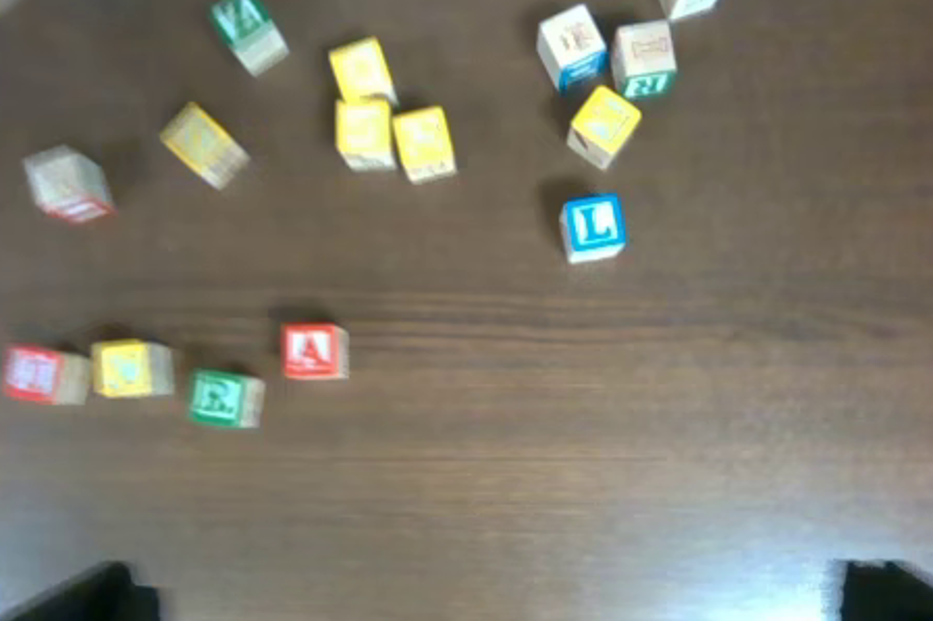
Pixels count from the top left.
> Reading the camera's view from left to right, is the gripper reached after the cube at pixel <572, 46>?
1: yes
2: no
2
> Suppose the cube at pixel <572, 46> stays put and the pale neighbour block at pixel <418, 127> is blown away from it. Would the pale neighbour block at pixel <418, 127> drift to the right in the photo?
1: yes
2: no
2
